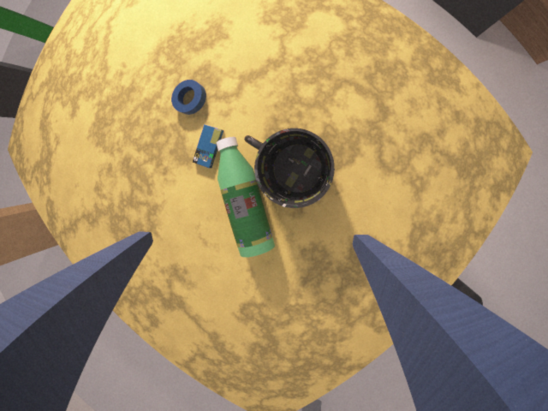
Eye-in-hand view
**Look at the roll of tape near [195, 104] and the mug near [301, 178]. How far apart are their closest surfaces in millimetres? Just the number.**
110

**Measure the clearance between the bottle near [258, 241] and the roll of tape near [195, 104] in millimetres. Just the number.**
77

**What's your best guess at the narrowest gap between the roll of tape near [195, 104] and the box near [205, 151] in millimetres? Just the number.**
31

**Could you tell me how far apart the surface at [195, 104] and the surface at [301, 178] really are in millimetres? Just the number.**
205

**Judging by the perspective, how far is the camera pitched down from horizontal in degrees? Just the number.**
78

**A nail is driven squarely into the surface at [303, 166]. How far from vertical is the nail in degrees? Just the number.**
0

